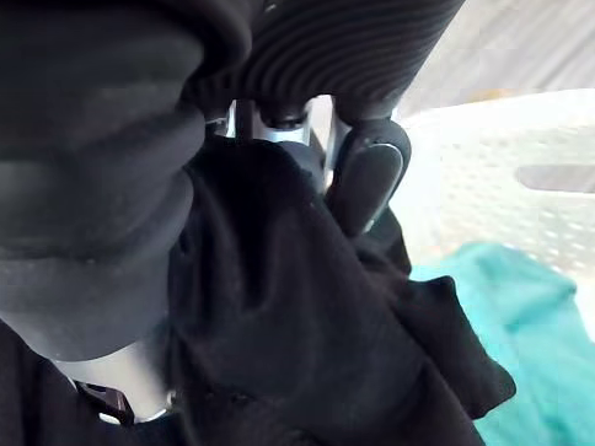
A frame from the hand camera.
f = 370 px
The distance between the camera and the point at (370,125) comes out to 8.8cm.
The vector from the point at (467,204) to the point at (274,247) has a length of 22.0cm.
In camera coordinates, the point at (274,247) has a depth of 7.4cm.
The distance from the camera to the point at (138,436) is 7.1cm.
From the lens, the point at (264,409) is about 7.3cm away.
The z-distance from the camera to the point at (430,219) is 28.6cm.
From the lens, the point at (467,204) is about 25.8cm away.
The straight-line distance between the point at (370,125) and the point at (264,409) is 6.6cm.
